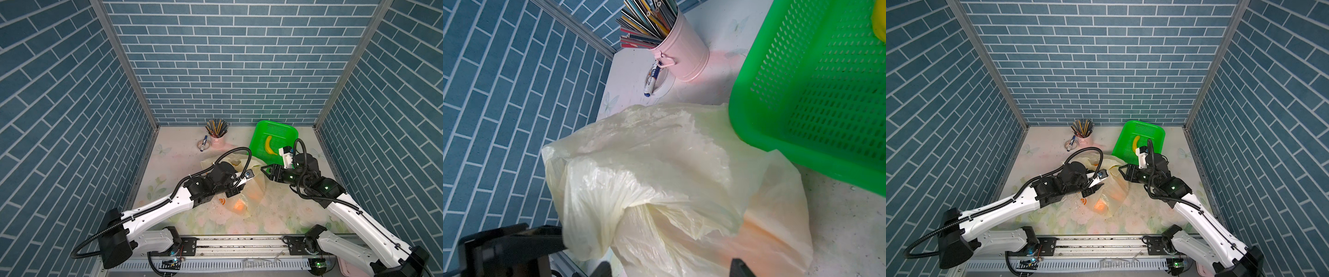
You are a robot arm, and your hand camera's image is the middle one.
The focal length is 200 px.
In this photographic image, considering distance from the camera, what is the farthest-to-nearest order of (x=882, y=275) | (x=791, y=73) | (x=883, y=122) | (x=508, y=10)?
(x=508, y=10)
(x=791, y=73)
(x=883, y=122)
(x=882, y=275)

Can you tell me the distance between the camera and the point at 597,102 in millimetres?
840

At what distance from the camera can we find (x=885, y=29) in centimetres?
23.5

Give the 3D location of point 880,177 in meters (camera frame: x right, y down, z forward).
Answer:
(0.174, 0.029, 0.153)

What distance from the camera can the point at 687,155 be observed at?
179 mm

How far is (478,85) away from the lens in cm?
57.8

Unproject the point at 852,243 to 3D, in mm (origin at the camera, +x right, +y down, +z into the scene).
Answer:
(212, 110, 210)

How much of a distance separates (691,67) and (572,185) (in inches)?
14.27

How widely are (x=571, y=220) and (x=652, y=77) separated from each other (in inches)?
16.51

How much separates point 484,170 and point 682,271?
0.69m

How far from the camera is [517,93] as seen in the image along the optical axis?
0.64m

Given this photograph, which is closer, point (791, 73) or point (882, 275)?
point (882, 275)

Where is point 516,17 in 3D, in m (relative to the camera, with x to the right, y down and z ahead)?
(-0.457, -0.348, 0.652)

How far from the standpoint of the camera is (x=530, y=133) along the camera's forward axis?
2.173ft

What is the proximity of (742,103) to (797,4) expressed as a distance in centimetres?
14.0

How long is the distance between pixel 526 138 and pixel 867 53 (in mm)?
821

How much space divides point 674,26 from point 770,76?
19.5cm

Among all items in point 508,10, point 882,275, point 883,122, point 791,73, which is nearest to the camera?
point 882,275

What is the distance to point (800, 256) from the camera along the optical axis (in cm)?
18.5

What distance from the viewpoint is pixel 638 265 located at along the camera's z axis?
0.524 feet

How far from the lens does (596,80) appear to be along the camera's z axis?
838 mm

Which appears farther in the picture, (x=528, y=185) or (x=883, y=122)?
(x=528, y=185)

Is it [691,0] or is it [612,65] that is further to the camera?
[612,65]
